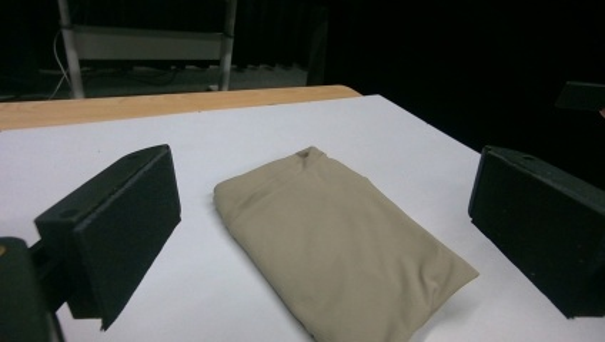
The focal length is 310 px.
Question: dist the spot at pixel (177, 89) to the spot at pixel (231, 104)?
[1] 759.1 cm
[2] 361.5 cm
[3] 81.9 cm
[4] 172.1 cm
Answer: 4

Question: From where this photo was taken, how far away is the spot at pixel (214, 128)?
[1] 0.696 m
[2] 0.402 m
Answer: 2

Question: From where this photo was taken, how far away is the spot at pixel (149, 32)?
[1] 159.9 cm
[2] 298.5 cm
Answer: 1

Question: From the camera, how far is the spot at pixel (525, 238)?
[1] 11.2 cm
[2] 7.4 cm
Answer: 2

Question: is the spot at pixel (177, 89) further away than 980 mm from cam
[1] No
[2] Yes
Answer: 2

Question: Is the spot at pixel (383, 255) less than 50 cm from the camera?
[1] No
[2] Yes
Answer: 2

